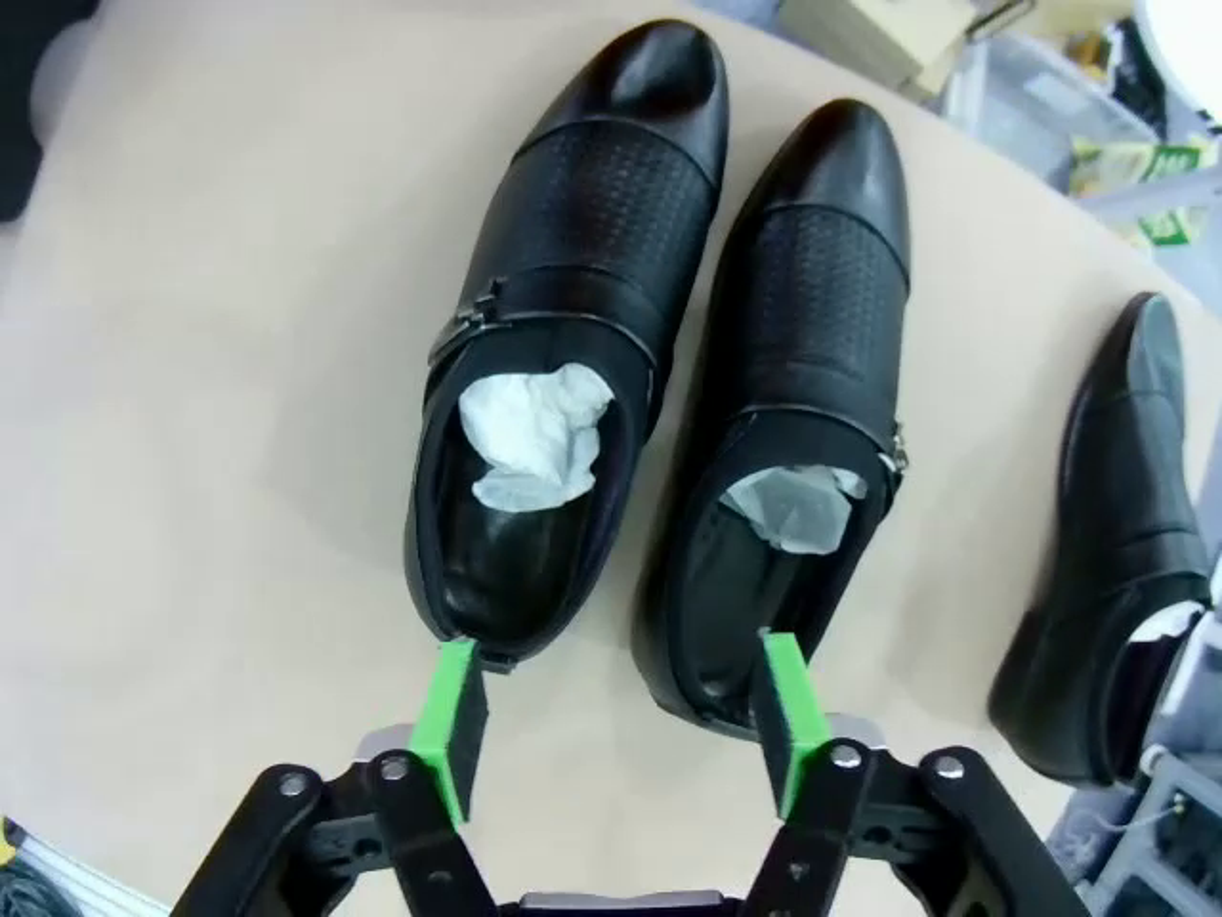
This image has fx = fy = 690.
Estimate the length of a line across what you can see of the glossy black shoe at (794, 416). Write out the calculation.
Actual size ≈ 7.7 cm
Opposite edges: (697, 394), (898, 441)
Apparent size = √((898 - 697)² + (441 - 394)²) = 206 px
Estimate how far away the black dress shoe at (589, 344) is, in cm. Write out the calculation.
Actual size ≈ 7.5 cm
Opposite edges: (460, 299), (667, 372)
Apparent size = √((667 - 460)² + (372 - 299)²) = 219 px
Depth = focal length · actual size / apparent size = 690 · 7.5 / 219 = 23.6 cm
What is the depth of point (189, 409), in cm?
28.6
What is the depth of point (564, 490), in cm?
24.8
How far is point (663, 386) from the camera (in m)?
0.230
